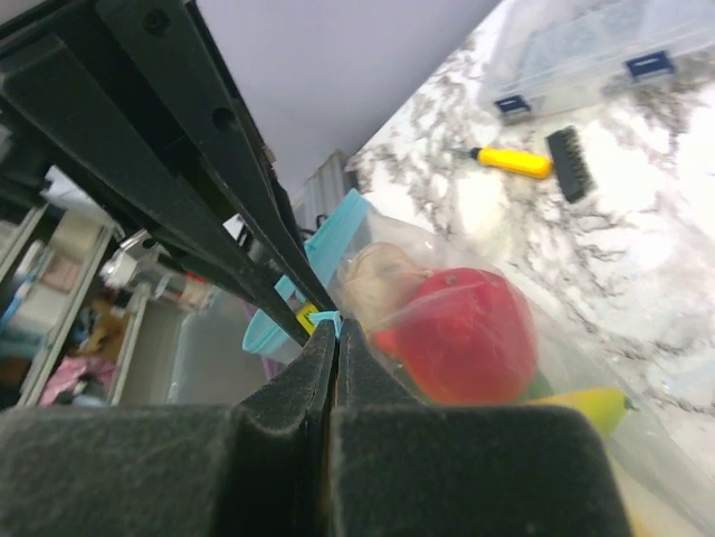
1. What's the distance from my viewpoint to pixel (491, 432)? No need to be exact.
approx. 3 cm
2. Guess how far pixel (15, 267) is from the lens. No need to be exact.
approx. 207 cm
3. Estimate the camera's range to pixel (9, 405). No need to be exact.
approx. 175 cm
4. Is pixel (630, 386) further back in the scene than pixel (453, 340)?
yes
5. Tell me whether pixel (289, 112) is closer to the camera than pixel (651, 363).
no
